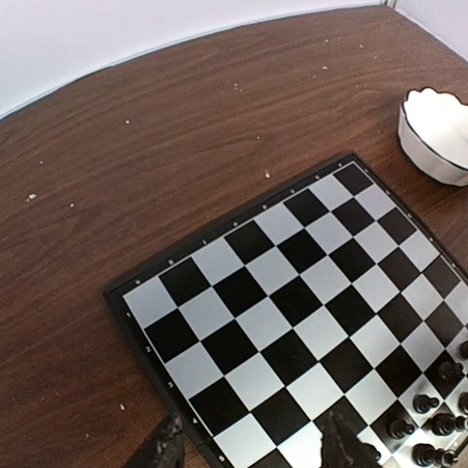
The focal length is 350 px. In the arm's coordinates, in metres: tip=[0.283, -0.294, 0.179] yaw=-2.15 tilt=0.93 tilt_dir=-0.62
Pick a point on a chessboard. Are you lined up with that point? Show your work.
Chessboard: at (315, 302)
Where the gripper would land if lowered vertically: (240, 429)
Gap right in the picture ~ 0.058 m
Gap up in the picture ~ 0.096 m
Picture right, in the arm's axes = (cos(yaw), sin(yaw)) = (cos(-2.15), sin(-2.15)) = (-0.547, -0.837)
Picture up, in the arm's axes = (-sin(yaw), cos(yaw)) = (0.837, -0.547)
Move = gap right * picture right + gap up * picture up = 0.058 * (-0.547, -0.837) + 0.096 * (0.837, -0.547) = (0.049, -0.101) m
Goal = tip + move = (0.283, -0.294) + (0.049, -0.101) = (0.332, -0.395) m
Length of the move = sqrt(0.049**2 + (-0.101)**2) = 0.112 m
Lined up (within 0.02 m)? 0.112 >= 0.02, so no
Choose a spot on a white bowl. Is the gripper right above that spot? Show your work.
White bowl: at (446, 140)
Where the gripper would land if lowered vertically: (240, 429)
Gap right in the picture ~ 0.255 m
Gap up in the picture ~ 0.311 m
Picture right, in the arm's axes = (cos(yaw), sin(yaw)) = (cos(-2.15), sin(-2.15)) = (-0.547, -0.837)
Picture up, in the arm's axes = (-sin(yaw), cos(yaw)) = (0.837, -0.547)
Move = gap right * picture right + gap up * picture up = 0.255 * (-0.547, -0.837) + 0.311 * (0.837, -0.547) = (0.121, -0.384) m
Goal = tip + move = (0.283, -0.294) + (0.121, -0.384) = (0.404, -0.678) m
Length of the move = sqrt(0.121**2 + (-0.384)**2) = 0.403 m
Lined up (within 0.02 m)? 0.403 >= 0.02, so no
